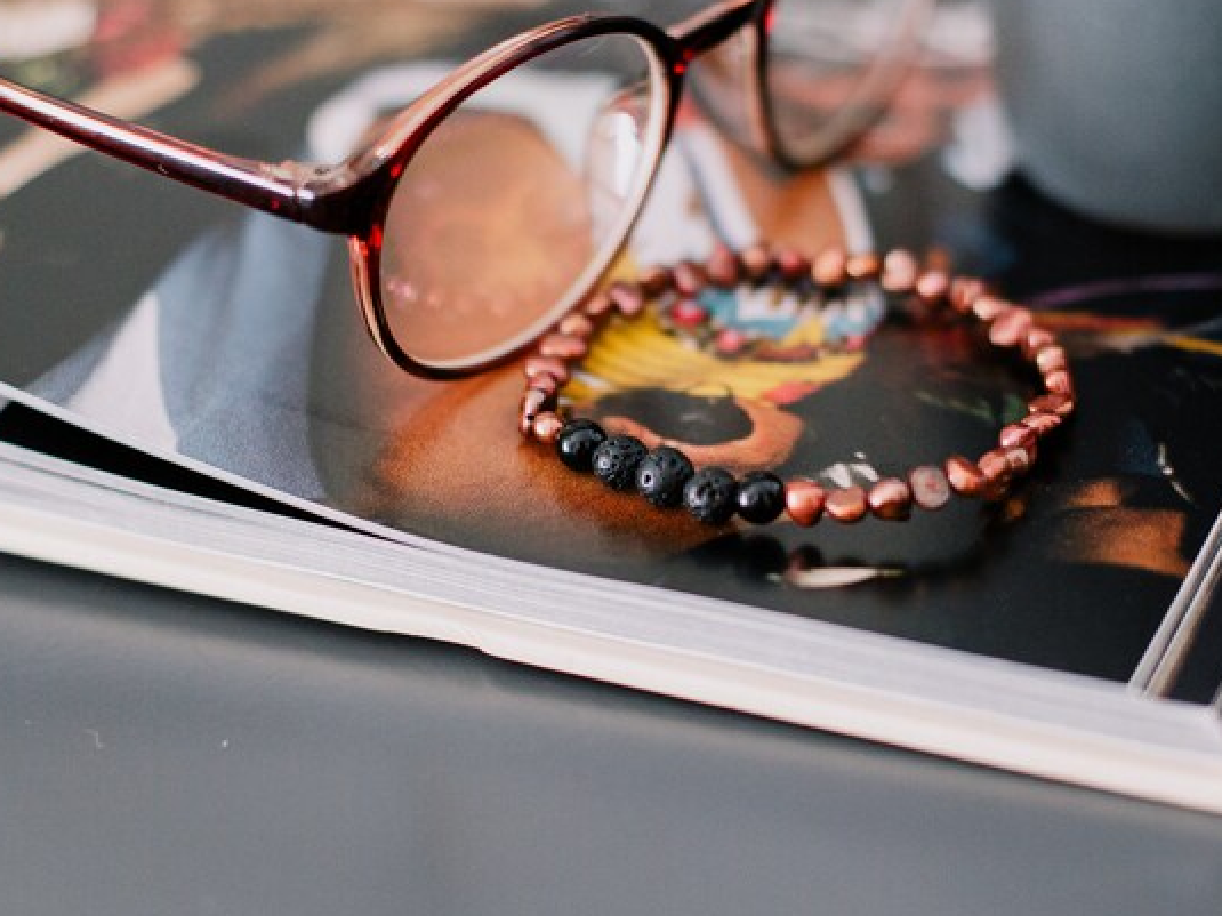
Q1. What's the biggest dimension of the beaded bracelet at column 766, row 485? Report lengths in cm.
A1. 6.2 centimeters

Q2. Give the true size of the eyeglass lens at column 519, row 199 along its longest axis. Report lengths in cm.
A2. 5.0 centimeters

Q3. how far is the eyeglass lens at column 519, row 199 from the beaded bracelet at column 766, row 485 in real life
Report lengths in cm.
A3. 6.7 centimeters

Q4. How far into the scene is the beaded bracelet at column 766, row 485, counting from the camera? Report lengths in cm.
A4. 28.3 centimeters

